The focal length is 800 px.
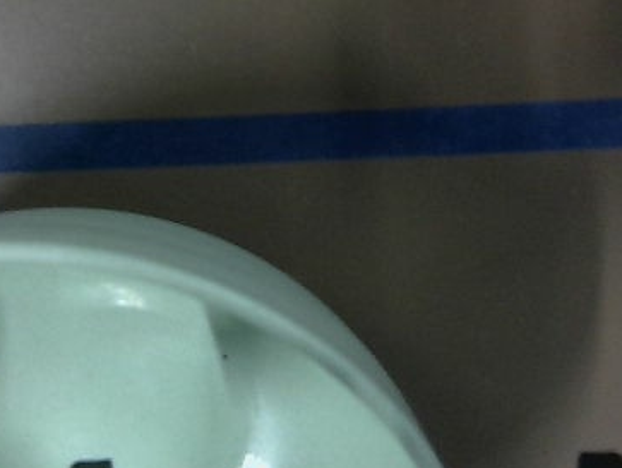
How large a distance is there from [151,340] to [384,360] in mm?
51

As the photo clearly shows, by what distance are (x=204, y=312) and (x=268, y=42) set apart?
0.187ft

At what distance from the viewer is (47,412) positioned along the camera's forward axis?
17.9 cm

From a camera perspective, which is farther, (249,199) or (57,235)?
(249,199)

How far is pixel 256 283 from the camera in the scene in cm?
13.2

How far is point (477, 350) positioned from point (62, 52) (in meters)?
0.106

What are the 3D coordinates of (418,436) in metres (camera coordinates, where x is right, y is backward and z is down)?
(0.016, -0.120, 0.030)

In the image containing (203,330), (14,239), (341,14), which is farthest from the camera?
(203,330)

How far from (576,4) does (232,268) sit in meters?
0.079

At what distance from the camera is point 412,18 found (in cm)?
14.7

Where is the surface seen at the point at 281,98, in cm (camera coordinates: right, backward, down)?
(-0.6, -15.3, -2.6)

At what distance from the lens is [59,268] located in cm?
16.1

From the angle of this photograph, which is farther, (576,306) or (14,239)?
(576,306)

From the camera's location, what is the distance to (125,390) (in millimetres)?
176

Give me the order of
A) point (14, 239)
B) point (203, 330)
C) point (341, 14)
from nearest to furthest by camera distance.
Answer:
1. point (14, 239)
2. point (341, 14)
3. point (203, 330)

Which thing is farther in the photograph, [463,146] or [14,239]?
[463,146]

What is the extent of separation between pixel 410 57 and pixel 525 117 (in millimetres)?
25

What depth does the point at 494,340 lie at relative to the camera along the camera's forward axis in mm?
174

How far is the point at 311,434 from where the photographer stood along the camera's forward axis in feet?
0.549

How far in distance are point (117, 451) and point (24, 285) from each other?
0.046 meters

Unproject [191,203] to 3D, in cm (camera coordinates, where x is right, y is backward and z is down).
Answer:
(-2.4, -16.2, -0.6)

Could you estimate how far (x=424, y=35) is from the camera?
0.486ft

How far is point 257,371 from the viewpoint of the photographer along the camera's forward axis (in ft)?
0.558
